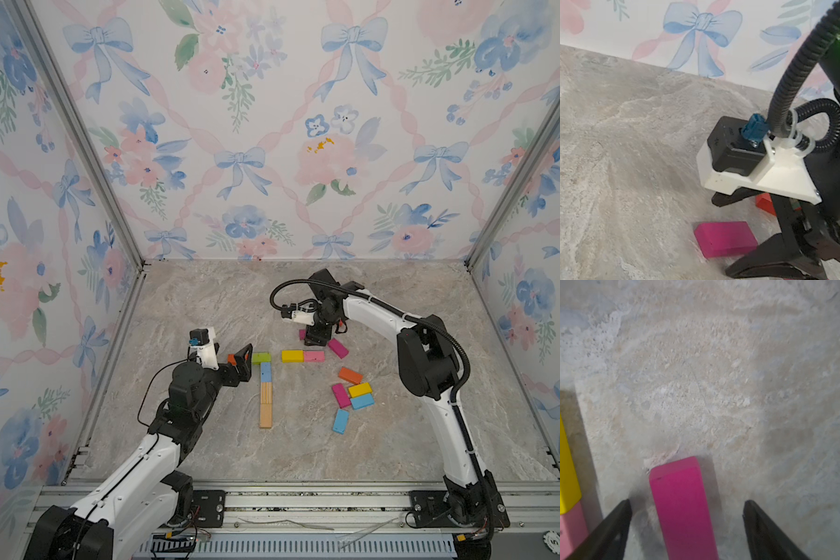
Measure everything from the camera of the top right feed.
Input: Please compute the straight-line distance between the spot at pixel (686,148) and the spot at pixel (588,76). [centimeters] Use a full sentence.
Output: The spot at pixel (588,76) lies at a distance from the spot at pixel (686,148) of about 15.7 cm.
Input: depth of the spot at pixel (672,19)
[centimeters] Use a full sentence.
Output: The spot at pixel (672,19) lies at roughly 55.5 cm from the camera.
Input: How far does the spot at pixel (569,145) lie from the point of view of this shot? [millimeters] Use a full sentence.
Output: The camera sees the spot at pixel (569,145) at a depth of 344 mm.
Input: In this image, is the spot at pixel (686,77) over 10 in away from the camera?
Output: yes
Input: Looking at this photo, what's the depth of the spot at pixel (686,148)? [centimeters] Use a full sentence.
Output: Relative to the camera, the spot at pixel (686,148) sits at a depth of 43.8 cm.
